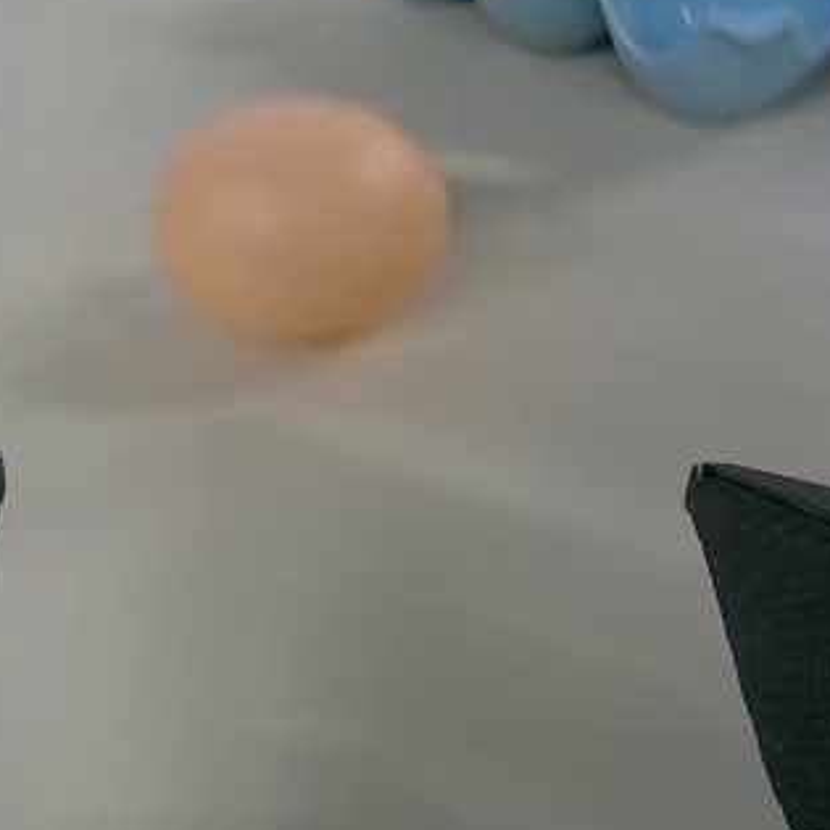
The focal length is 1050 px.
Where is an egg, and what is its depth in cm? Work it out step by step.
Position in the image: (301, 217)
Edge pixels: (151, 221), (449, 221)
Size in the image = 449 - 151 = 298 px
Physical size ≈ 4.9 cm
Distance from the camera = focal length · physical size / size in the image = 1050 · 4.9 / 298 = 17.3 cm
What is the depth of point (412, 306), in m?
0.18
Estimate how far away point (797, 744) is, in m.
0.08
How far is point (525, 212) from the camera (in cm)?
20.6
